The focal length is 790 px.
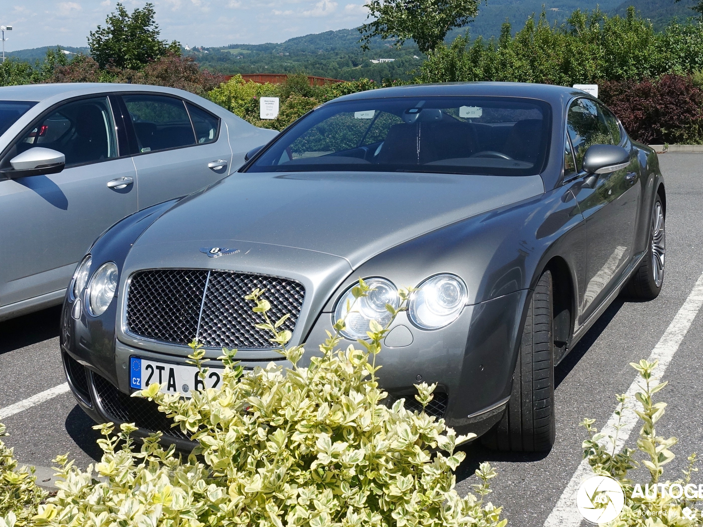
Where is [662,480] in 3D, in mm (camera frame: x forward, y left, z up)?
(3102, -1230, -856)

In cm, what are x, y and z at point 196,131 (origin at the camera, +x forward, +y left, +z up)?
(630, 123, 105)

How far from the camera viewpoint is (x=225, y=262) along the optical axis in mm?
2931

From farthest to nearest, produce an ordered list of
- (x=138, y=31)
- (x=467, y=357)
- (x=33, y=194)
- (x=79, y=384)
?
(x=138, y=31) → (x=33, y=194) → (x=79, y=384) → (x=467, y=357)

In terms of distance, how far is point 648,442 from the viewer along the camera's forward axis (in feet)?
5.32

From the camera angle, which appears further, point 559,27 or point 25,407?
point 559,27

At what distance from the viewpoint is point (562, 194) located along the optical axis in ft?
12.2

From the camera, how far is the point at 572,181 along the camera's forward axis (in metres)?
3.91

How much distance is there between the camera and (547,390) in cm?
306

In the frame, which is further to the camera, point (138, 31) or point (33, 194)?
point (138, 31)

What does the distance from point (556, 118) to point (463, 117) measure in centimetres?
49

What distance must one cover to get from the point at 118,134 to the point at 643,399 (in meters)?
4.70

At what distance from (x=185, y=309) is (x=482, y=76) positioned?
66.9 feet

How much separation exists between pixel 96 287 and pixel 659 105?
1748 cm

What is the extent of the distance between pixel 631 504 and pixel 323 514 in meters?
0.67

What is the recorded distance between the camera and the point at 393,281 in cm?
281

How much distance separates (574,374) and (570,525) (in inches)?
61.5

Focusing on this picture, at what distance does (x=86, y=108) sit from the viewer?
549cm

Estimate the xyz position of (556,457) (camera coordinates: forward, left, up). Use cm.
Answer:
(326, -85, -81)

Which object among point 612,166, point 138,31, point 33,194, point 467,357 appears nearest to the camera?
point 467,357

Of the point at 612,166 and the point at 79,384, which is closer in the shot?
the point at 79,384

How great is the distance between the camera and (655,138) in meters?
18.8

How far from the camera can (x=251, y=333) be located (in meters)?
2.82
